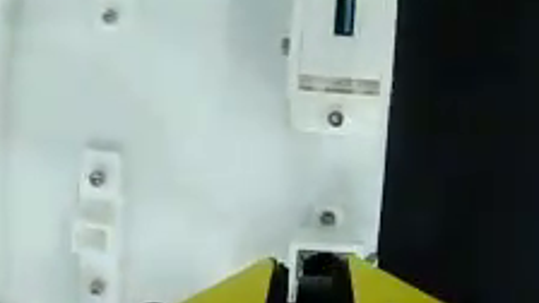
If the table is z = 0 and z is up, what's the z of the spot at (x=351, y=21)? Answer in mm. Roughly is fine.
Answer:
29mm
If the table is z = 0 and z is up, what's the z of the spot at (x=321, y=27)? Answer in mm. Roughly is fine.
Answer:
29mm
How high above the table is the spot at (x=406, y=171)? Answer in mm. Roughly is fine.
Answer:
0mm
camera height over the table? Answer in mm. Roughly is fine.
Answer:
164mm
